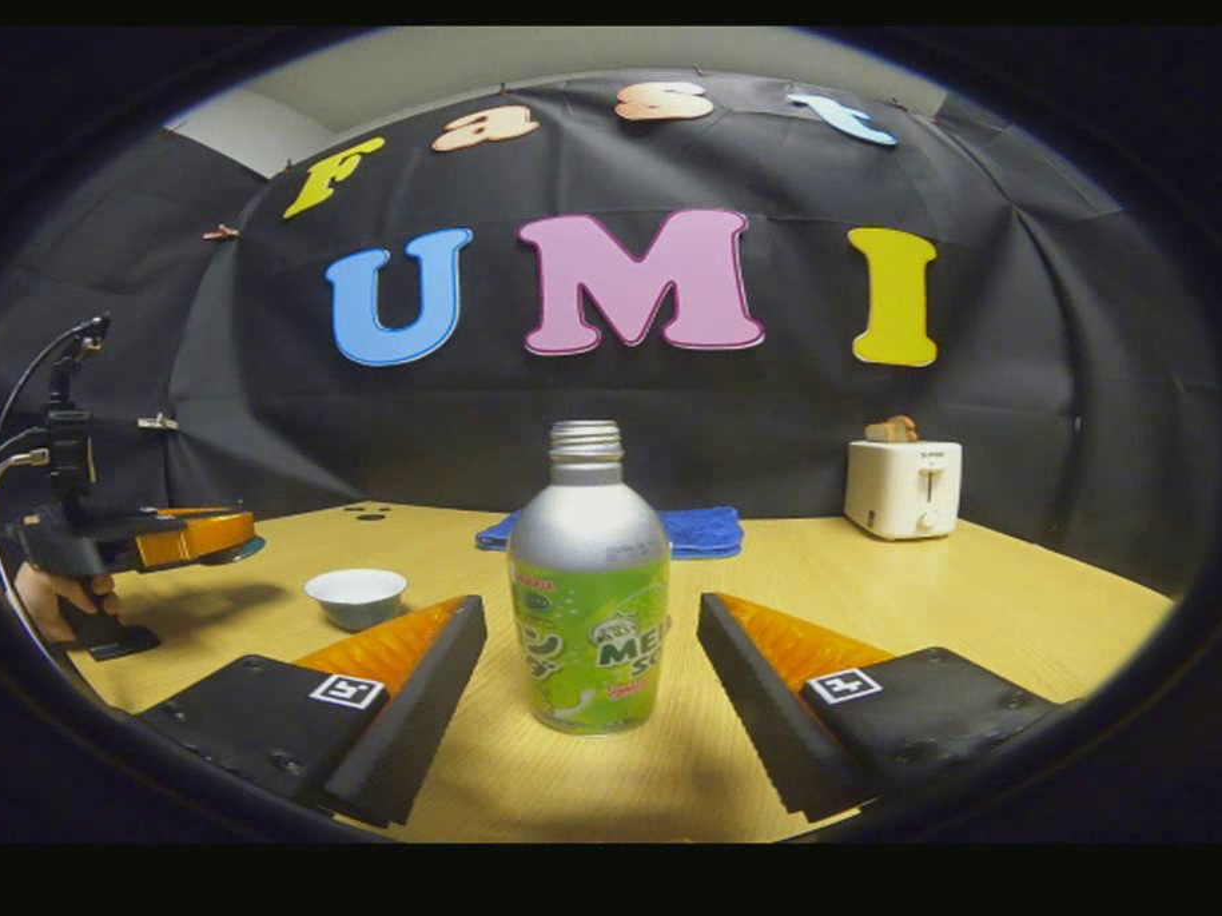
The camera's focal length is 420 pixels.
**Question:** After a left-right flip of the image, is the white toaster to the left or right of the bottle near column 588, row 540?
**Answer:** left

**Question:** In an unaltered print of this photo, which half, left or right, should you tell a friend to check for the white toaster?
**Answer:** right

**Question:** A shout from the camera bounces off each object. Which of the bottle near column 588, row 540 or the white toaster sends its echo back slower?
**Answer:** the white toaster

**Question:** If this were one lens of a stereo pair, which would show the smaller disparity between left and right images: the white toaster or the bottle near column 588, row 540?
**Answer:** the white toaster

